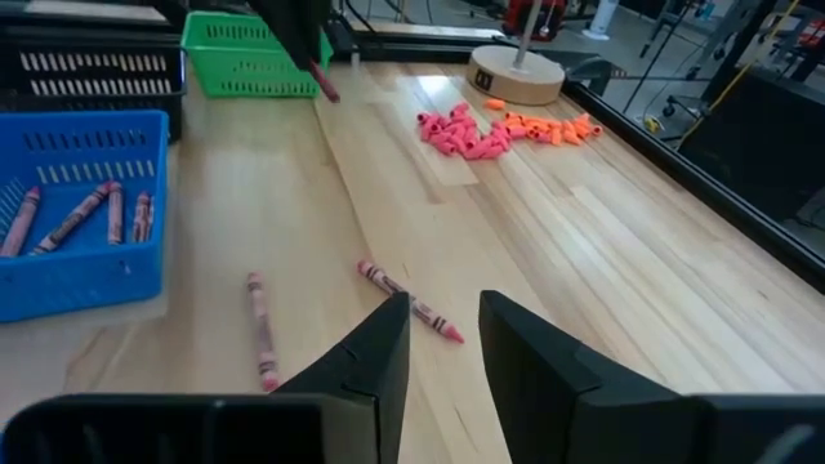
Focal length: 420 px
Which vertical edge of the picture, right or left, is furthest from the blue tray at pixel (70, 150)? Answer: right
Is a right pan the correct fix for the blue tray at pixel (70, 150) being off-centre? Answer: no
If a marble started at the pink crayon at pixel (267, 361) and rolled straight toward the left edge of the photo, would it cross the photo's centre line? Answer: no
